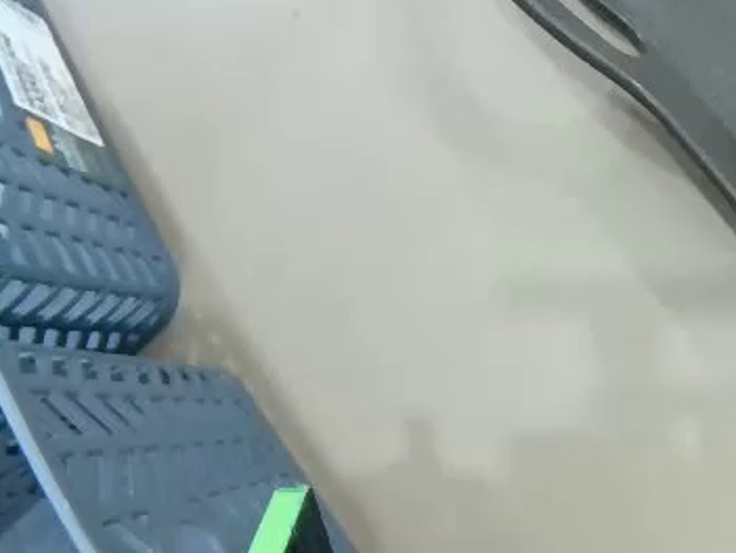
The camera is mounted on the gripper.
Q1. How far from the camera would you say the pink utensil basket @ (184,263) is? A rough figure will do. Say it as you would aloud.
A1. not visible

Q2. The spot at (414,156) is how far from the camera? A rough figure will do. Say it as you would aloud.
A2. ten inches

Q3. Which of these two is further from the camera: the spot at (525,306), the spot at (252,522)?
A3. the spot at (525,306)

Q4. Compute the depth of the grey basket @ (38,210) in camera coordinates. A rough figure will do. Say it as you would aloud.
A4. nine inches

